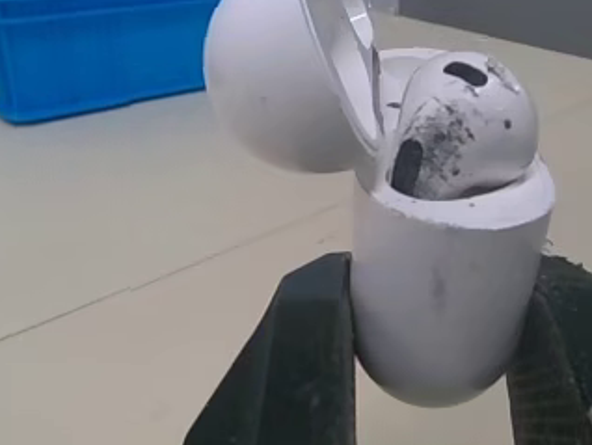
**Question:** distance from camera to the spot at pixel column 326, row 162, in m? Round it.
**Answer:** The camera sees the spot at pixel column 326, row 162 at a depth of 0.07 meters.

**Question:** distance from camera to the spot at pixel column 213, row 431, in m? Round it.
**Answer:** The camera sees the spot at pixel column 213, row 431 at a depth of 0.07 meters.

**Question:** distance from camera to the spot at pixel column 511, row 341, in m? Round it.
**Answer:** The camera sees the spot at pixel column 511, row 341 at a depth of 0.08 meters.

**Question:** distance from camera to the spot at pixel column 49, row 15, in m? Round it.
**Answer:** The camera sees the spot at pixel column 49, row 15 at a depth of 0.46 meters.

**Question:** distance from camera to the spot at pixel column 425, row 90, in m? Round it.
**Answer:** The camera sees the spot at pixel column 425, row 90 at a depth of 0.07 meters.

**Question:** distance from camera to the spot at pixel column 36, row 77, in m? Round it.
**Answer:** The camera sees the spot at pixel column 36, row 77 at a depth of 0.47 meters.

